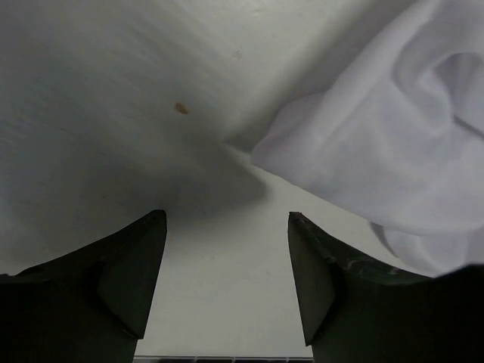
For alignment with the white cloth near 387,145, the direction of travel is right.
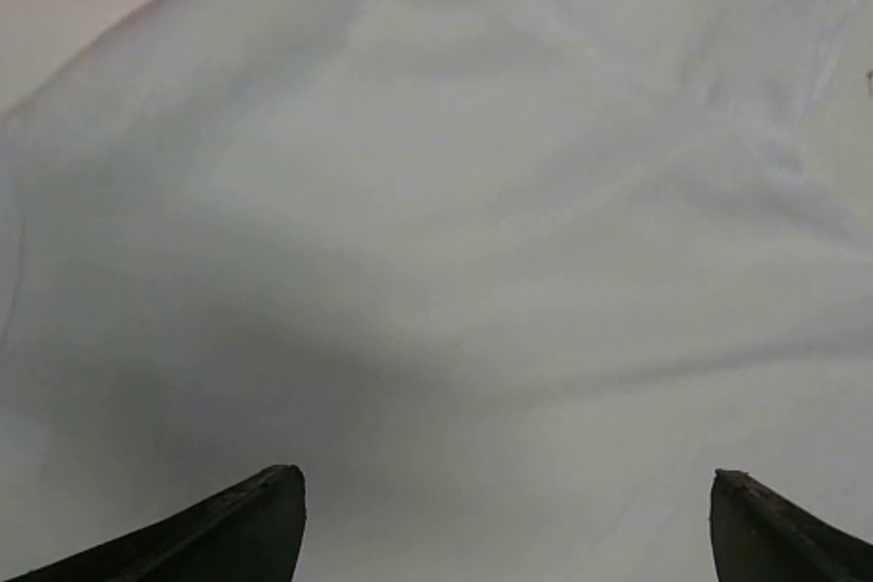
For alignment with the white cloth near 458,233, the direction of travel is left.
